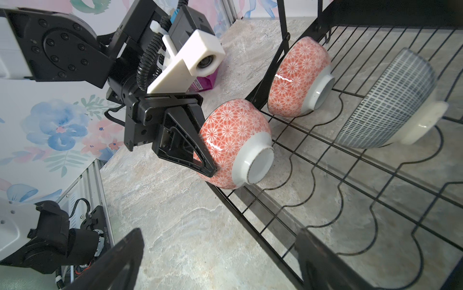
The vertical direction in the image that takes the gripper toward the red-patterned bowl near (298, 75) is up.
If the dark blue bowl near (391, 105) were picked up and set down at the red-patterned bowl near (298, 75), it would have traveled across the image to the left.
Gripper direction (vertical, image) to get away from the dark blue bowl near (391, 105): down.
